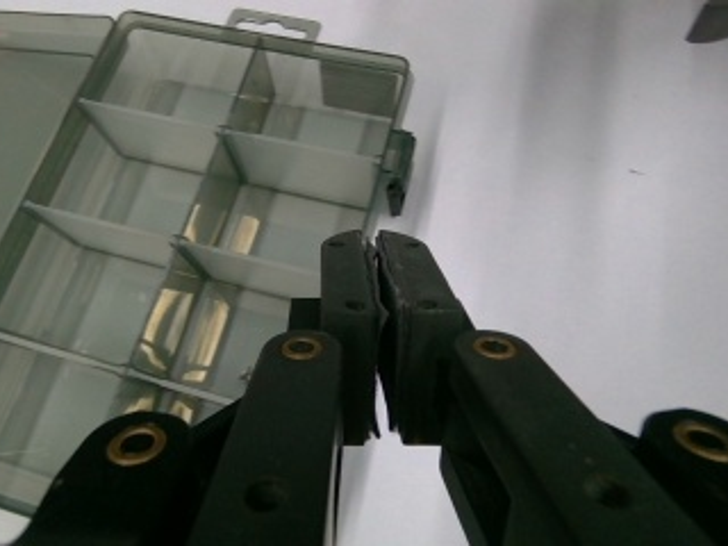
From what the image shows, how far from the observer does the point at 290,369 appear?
0.228 feet

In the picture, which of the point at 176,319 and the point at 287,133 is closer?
the point at 176,319

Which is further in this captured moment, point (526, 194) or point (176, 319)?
point (526, 194)

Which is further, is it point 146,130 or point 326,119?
point 326,119

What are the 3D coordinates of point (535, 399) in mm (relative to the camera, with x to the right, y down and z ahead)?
(22, 16, 65)

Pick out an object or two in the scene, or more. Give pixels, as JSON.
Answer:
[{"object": "box", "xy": [139, 228]}]

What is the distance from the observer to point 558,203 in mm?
224

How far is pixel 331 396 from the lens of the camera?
6.5 centimetres

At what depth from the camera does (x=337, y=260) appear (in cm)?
9.9

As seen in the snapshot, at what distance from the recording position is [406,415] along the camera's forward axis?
0.281 ft

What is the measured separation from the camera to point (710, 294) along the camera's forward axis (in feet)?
0.690

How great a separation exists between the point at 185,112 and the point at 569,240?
0.190 m

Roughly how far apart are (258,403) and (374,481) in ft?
0.454

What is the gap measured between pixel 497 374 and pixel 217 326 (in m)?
0.156

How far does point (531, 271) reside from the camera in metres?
0.214

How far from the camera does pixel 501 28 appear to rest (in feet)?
0.849

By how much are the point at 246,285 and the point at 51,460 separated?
0.338ft

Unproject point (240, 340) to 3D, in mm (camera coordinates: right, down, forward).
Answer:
(-52, 28, 202)
